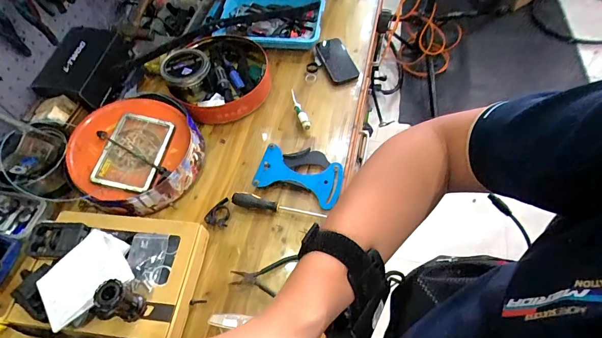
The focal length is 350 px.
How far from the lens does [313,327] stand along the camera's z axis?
225 mm

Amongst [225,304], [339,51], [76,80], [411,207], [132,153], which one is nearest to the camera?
[411,207]

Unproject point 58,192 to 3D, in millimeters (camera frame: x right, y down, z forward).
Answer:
(-568, 54, 823)

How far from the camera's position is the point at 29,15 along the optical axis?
777 mm

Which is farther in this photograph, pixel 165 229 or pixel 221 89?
pixel 221 89

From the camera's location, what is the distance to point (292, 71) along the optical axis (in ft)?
3.42

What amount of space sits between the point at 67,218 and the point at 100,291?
239mm

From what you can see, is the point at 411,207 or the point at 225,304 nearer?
the point at 411,207

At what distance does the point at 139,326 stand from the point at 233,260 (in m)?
0.21

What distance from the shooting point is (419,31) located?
239.9cm

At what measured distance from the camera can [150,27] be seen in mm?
1023

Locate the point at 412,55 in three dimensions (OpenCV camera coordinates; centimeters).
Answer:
(75.6, -77.0, 238.9)

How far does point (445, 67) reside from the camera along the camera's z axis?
2.31 metres

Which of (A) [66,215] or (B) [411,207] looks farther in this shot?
(A) [66,215]

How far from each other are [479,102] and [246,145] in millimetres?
2085

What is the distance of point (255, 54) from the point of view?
1056 millimetres

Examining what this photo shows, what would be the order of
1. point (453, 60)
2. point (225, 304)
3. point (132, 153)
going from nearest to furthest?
point (225, 304), point (132, 153), point (453, 60)

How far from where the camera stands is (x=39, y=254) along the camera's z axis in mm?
691

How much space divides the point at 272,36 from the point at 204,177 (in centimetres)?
49.0

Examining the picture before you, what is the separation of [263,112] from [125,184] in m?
0.37

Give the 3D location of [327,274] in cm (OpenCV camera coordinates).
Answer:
(1.9, 7.4, 24.6)

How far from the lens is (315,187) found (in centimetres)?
80.9

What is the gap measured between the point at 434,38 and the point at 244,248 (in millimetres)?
2197
